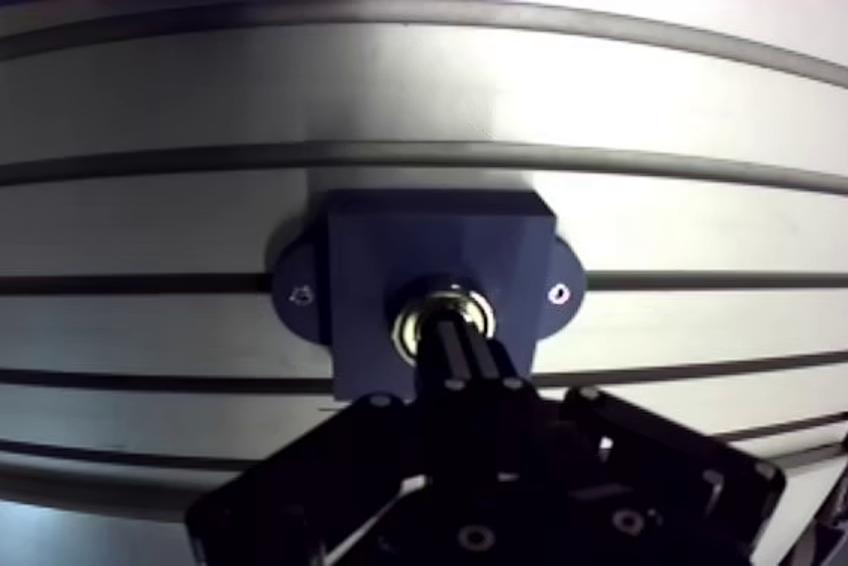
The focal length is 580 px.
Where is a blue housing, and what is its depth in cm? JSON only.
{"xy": [382, 249], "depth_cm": 18.5}
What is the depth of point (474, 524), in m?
0.083
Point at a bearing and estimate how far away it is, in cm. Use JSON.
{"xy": [442, 298], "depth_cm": 18.5}
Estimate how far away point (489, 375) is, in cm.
14.4
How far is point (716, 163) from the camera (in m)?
0.199
